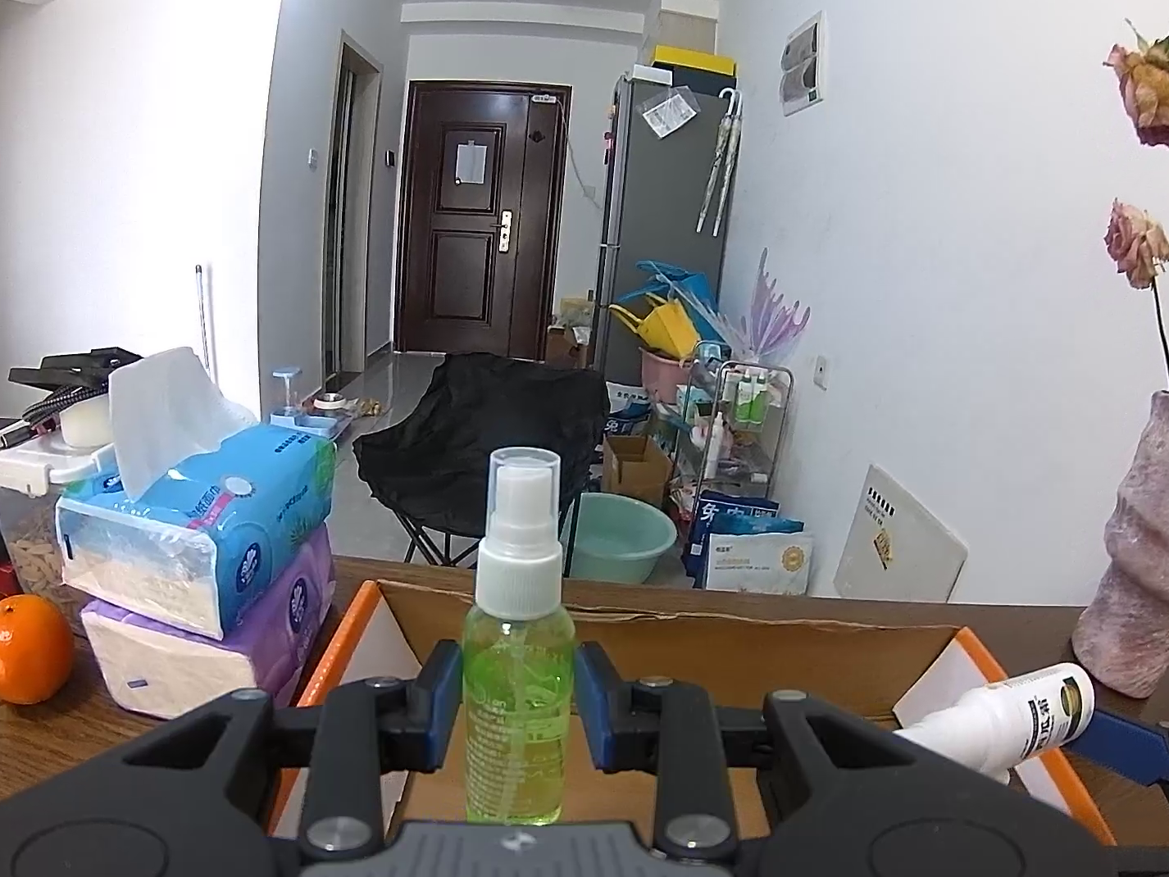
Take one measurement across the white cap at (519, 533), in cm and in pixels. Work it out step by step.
Real span ≈ 1.7 cm
Endpoints: (486, 531), (557, 536)
Apparent span = √((557 - 486)² + (536 - 531)²) = 71 px
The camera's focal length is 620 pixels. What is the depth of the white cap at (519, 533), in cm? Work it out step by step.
Depth = focal length × real span / apparent span = 620 × 1.7 / 71 = 14.8 cm
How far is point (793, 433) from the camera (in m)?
1.734
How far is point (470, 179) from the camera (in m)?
3.930
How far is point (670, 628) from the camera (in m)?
0.283
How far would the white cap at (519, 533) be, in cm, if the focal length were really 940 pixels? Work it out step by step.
Depth = focal length × real span / apparent span = 940 × 1.7 / 71 = 22.5 cm
